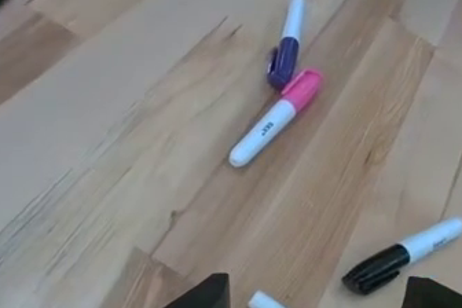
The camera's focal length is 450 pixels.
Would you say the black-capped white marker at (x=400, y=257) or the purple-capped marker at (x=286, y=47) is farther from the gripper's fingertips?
purple-capped marker

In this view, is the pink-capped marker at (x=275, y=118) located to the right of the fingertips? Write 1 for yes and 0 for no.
0

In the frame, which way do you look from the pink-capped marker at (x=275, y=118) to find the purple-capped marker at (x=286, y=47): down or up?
up

